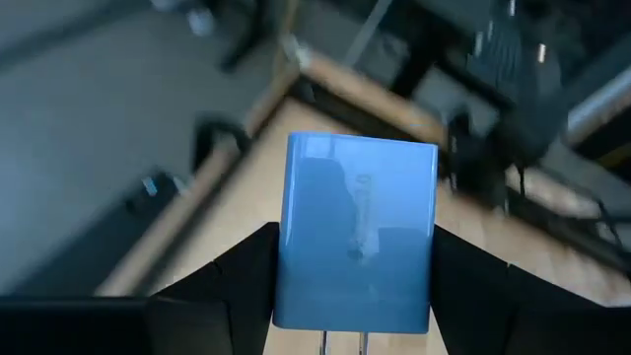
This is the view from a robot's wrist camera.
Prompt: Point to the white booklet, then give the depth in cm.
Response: I don't see any white booklet in this image.

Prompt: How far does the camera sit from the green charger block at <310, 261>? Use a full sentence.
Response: I can't see the green charger block here.

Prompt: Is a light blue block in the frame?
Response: yes

